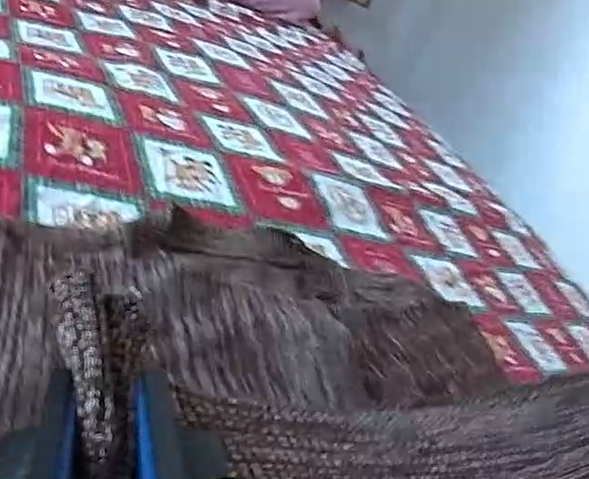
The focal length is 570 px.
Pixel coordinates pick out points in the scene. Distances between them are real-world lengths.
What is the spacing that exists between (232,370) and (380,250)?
27.9 centimetres

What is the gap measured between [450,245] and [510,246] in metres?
0.202

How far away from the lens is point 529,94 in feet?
6.356

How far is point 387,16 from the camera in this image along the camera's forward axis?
214.3 centimetres

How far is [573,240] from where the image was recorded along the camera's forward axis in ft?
5.758

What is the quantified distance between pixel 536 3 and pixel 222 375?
2133mm

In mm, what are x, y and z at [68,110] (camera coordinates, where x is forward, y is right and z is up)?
(434, -185, 110)

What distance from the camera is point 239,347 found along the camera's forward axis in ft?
1.032

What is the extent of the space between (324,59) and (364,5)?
917 millimetres

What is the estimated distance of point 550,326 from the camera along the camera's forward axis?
2.143 ft

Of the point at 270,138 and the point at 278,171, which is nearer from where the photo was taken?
the point at 278,171

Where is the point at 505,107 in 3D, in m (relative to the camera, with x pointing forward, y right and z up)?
(2.029, 0.844, 0.483)

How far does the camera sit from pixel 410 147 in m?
0.955

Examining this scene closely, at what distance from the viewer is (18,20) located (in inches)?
23.49

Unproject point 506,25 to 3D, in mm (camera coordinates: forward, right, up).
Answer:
(2021, 900, 811)

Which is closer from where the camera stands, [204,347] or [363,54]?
[204,347]

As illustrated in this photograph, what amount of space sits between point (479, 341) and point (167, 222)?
0.938 ft

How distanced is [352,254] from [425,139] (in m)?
0.625

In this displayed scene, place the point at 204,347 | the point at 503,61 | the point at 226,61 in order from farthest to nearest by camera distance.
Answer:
the point at 503,61
the point at 226,61
the point at 204,347

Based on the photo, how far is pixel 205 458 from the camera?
0.302ft

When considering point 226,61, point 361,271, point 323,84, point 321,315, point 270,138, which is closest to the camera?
point 321,315

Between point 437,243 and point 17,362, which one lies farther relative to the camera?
point 437,243

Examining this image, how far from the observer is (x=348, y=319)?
0.392 metres
